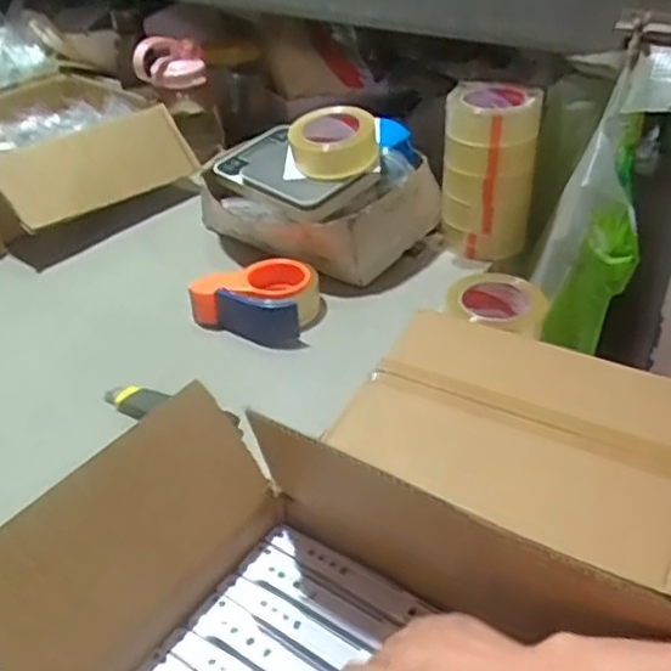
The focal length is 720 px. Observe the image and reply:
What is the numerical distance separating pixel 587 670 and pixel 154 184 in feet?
3.182

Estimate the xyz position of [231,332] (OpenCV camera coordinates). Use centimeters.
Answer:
(-12.3, -0.4, 84.8)

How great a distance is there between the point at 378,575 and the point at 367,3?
30.89 inches

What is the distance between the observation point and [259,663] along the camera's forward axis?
0.517 meters

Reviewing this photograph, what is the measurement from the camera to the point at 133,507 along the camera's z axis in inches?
20.52

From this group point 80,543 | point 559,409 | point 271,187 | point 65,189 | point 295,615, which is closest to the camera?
point 80,543

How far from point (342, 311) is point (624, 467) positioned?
1.250ft

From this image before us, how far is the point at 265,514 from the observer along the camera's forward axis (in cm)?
58.5

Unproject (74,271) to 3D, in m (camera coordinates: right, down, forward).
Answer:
(-0.367, -0.090, 1.007)

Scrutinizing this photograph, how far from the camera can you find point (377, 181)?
37.93 inches

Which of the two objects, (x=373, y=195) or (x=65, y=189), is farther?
(x=65, y=189)

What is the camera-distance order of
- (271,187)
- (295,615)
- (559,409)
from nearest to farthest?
(295,615)
(559,409)
(271,187)

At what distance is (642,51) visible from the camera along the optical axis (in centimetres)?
78.2

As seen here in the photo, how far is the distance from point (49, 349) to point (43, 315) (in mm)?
75

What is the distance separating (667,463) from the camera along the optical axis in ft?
2.006

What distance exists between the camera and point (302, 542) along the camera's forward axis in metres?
0.595

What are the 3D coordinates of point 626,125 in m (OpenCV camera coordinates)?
(0.330, -0.238, 0.813)

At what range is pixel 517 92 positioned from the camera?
90.6 centimetres

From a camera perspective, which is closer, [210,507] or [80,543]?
[80,543]

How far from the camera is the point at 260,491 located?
23.10 inches

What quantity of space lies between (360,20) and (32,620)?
0.903 meters

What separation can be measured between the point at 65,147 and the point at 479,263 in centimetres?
62.3
